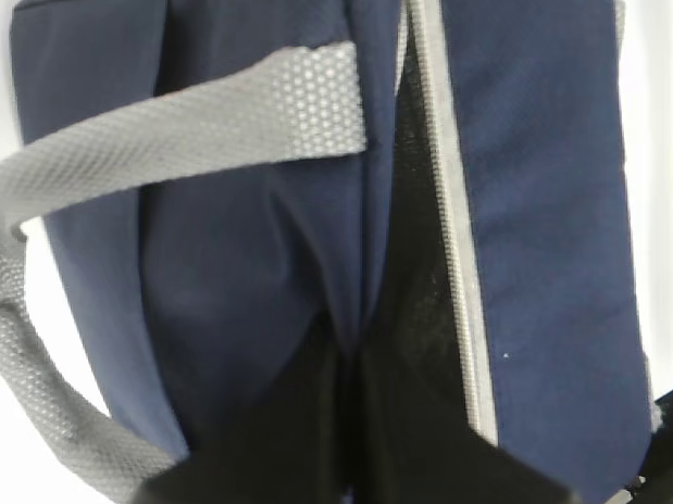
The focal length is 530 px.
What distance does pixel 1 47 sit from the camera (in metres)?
0.267

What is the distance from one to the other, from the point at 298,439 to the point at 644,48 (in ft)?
1.650

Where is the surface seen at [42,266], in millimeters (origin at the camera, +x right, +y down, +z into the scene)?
(-157, 8, 291)

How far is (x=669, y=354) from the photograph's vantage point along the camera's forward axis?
0.503 meters

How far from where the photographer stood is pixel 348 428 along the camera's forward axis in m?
0.102

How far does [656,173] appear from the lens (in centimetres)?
47.1

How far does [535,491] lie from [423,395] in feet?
0.091

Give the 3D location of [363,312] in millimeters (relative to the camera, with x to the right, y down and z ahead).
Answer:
(5, 12, 103)

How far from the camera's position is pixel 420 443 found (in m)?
0.070

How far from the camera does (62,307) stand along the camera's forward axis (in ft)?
0.976

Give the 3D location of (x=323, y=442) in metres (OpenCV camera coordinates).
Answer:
(-0.002, 0.025, 0.071)

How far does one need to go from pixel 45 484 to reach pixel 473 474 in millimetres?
317

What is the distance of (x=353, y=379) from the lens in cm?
10.1

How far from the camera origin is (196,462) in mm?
64

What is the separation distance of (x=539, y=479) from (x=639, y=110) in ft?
1.578

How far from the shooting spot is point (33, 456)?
300mm
